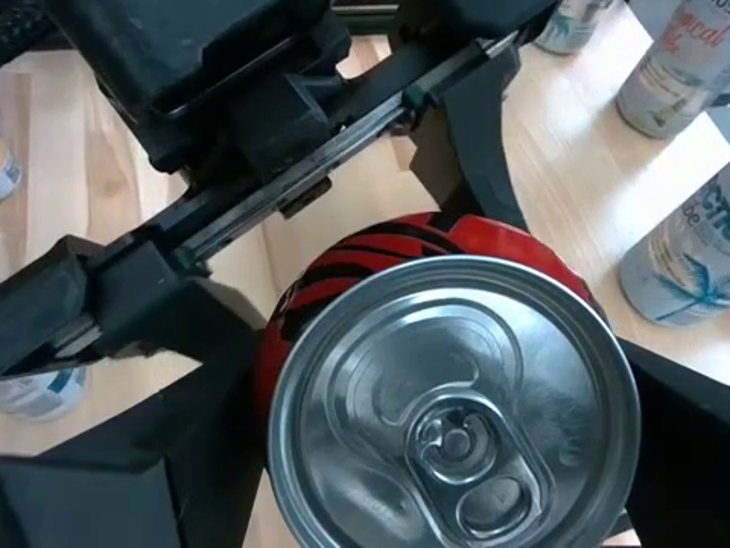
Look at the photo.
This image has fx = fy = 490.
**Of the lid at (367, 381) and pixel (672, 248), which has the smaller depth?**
Closer: the lid at (367, 381)

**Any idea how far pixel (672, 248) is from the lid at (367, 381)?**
The distance is about 9.0 inches.

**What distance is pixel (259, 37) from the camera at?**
About 4.2 inches.

